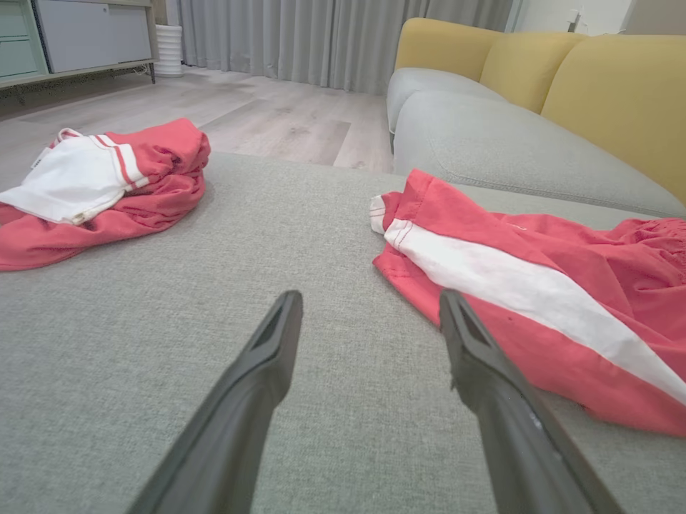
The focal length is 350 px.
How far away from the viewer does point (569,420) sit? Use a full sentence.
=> The camera sees point (569,420) at a depth of 17.5 cm.
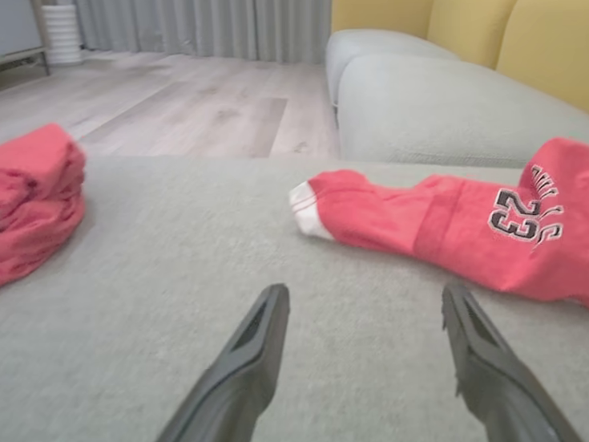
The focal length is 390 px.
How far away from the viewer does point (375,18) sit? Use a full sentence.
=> The camera sees point (375,18) at a depth of 259.2 cm.
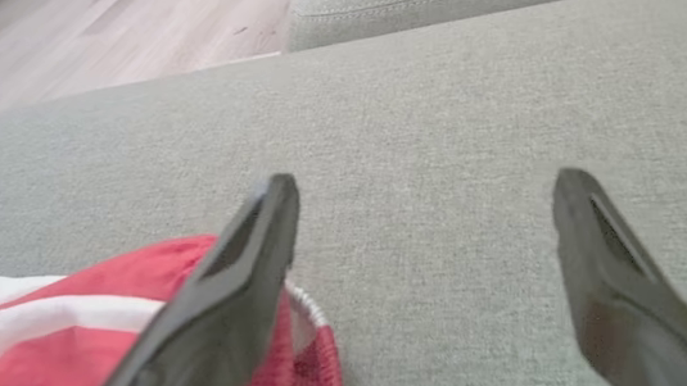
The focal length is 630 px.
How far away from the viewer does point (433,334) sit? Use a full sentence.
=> The camera sees point (433,334) at a depth of 21.7 cm.
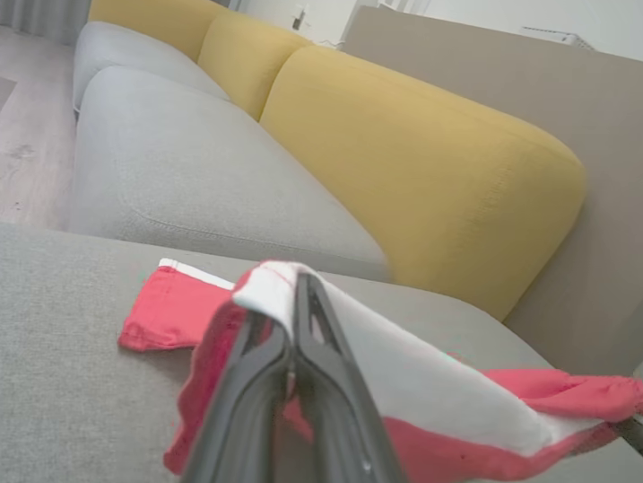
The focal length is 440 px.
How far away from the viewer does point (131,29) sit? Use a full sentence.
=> The camera sees point (131,29) at a depth of 229.6 cm.
